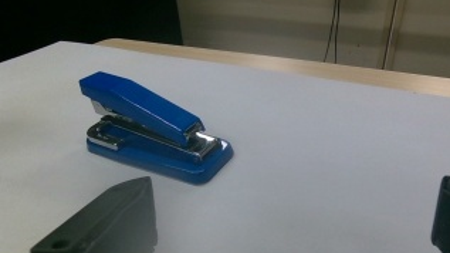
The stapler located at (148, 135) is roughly 2.3 inches across.
